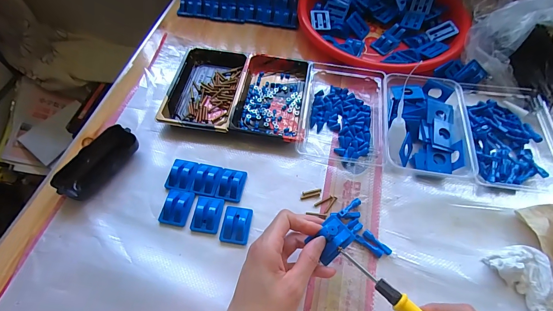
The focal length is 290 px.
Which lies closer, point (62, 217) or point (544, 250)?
point (544, 250)

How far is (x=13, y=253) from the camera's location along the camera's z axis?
0.343 metres

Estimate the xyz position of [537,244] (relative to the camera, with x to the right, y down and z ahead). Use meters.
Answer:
(0.304, 0.103, 0.333)

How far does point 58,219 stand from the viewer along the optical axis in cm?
36.6

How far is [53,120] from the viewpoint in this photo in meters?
1.011

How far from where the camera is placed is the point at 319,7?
0.564 m

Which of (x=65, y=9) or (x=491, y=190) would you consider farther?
(x=65, y=9)

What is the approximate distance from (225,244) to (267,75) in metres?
0.287

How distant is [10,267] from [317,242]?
35.9cm

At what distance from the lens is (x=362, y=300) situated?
31.7cm

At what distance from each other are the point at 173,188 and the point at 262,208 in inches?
4.76

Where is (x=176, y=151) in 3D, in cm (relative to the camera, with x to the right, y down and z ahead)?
(-14.5, -0.6, 41.4)

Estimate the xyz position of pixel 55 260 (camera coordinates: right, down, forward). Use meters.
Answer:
(-0.260, 0.124, 0.338)

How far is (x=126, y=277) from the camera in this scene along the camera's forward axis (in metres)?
0.325

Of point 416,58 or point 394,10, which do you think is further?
point 394,10

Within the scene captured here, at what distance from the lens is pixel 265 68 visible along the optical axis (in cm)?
49.5

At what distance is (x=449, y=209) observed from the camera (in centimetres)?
37.1

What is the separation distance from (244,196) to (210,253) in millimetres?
81

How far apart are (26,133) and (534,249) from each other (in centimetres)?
129.6

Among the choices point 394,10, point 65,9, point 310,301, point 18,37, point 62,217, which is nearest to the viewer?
point 310,301

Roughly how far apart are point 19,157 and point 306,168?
41.01 inches

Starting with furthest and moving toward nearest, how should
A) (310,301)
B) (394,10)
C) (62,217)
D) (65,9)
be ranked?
(65,9) > (394,10) > (62,217) > (310,301)

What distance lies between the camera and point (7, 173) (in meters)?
0.954
